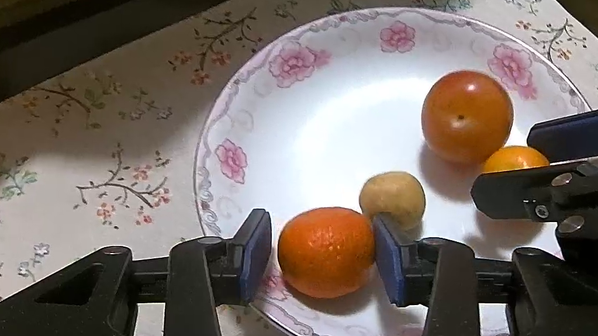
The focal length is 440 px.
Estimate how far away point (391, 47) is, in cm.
23.4
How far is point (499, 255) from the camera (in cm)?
16.7
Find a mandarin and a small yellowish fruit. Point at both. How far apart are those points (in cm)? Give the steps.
Mandarin: pixel (325, 250), depth ≈ 13.8 cm
Small yellowish fruit: pixel (393, 197), depth ≈ 16.5 cm
Difference across the image ≈ 2.9 cm
Depth difference = 16.5 − 13.8 = 2.7 cm
Distance = √(difference across the image² + depth difference²) = √(2.9² + 2.7²) = 4.0 cm
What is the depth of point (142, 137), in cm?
22.7
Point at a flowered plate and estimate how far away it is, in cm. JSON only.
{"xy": [232, 99], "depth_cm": 19.9}
